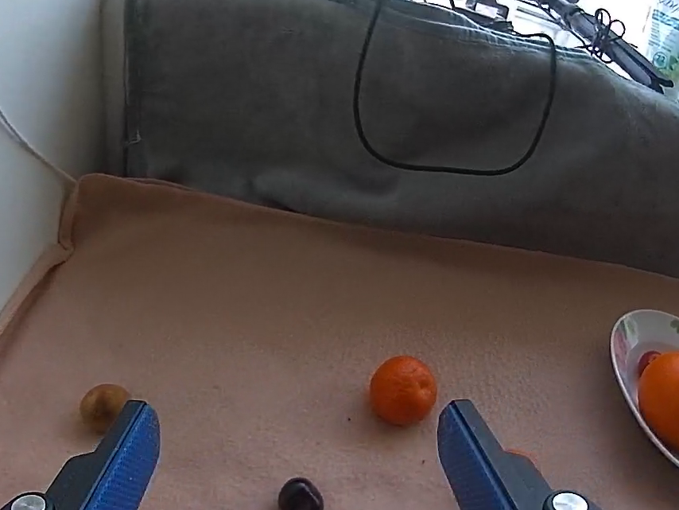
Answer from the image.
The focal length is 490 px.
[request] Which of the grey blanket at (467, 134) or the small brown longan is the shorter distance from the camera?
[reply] the small brown longan
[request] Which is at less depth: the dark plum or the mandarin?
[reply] the dark plum
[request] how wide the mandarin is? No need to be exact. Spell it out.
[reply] forty-two millimetres
